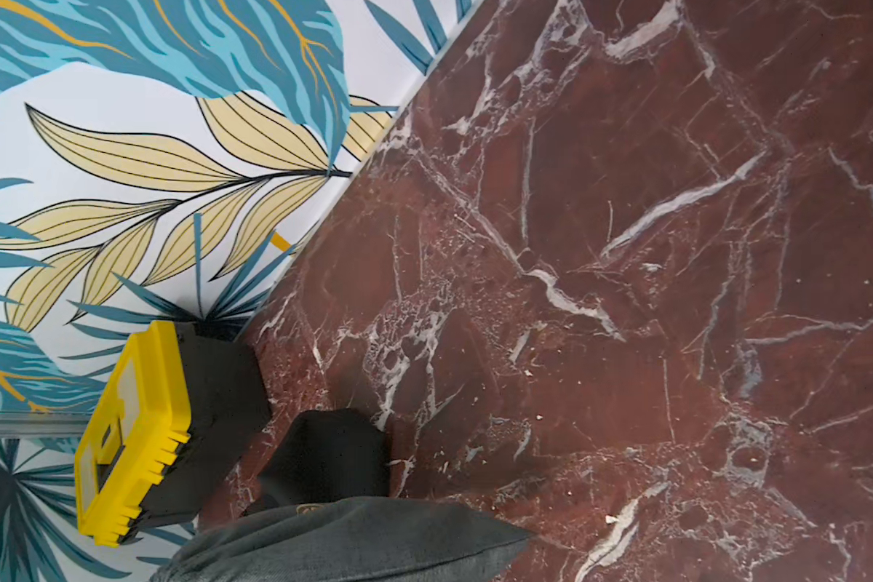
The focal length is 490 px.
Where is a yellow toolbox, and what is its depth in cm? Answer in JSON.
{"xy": [182, 403], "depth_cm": 65.7}
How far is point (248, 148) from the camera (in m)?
0.632
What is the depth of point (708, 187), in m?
0.375
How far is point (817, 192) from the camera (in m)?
0.330
